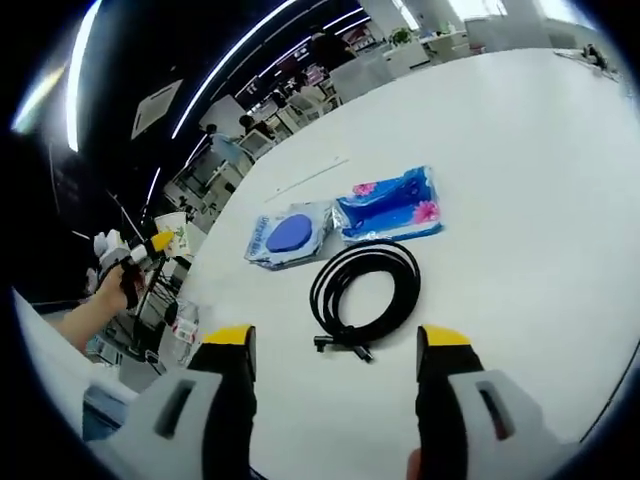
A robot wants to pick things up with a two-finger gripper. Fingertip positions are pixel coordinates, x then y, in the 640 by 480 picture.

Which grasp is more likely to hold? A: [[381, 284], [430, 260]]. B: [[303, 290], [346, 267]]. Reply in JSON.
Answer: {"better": "A", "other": "finger_hits_object"}

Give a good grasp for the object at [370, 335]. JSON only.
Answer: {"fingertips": [[307, 323], [356, 298]]}

